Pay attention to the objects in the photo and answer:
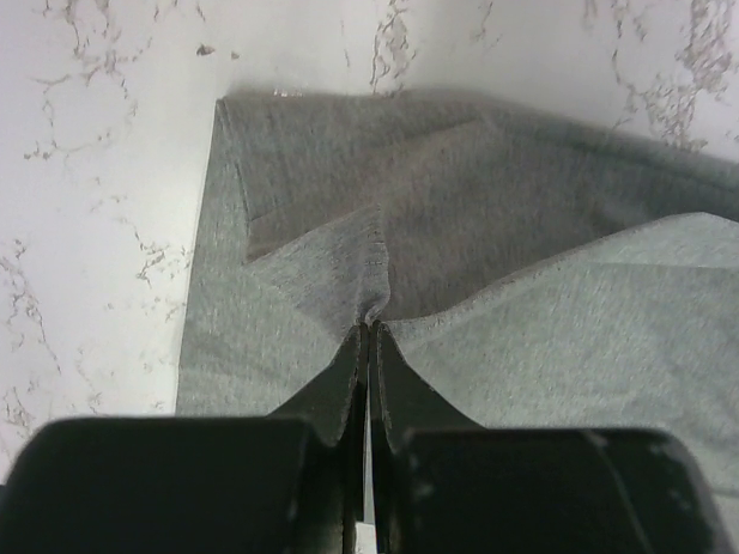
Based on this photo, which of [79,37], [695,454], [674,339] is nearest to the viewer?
[79,37]

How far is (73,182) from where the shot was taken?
0.26 m

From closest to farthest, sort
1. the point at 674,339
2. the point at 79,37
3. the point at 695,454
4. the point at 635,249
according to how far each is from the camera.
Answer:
the point at 79,37 → the point at 635,249 → the point at 674,339 → the point at 695,454

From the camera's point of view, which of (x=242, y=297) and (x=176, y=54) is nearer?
(x=176, y=54)

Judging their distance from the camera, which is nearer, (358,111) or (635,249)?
(358,111)

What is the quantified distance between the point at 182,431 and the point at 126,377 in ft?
1.03

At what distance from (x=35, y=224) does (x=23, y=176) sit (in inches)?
1.06

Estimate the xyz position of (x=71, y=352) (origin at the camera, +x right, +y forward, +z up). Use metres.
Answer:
(-0.190, 0.298, -0.048)

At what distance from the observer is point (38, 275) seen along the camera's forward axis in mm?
277

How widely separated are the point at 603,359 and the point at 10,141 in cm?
37.0

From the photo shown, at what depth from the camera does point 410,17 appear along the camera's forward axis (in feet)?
0.75

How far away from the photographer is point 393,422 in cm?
7.5

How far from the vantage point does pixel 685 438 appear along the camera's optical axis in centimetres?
32.8

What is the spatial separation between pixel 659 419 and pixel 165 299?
33.9cm

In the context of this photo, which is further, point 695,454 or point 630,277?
point 695,454

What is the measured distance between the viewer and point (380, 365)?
0.11m

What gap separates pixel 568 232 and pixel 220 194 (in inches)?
7.76

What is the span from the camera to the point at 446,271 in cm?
27.3

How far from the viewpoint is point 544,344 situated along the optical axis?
297mm

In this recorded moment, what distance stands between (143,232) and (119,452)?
0.26 m

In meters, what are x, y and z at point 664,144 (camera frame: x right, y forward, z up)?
(0.161, 0.252, 0.073)

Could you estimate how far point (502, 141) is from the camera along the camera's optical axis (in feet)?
0.82

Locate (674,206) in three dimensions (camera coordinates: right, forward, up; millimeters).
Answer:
(174, 262, 40)
